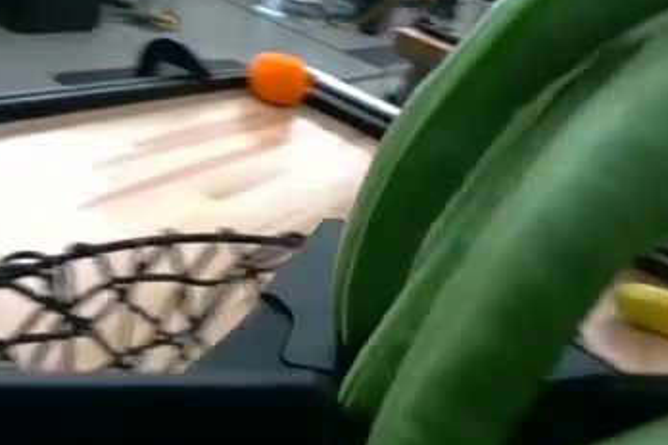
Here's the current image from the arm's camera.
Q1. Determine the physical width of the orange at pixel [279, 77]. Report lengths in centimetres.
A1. 8.1

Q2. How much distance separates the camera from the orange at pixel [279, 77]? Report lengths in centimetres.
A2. 79.3

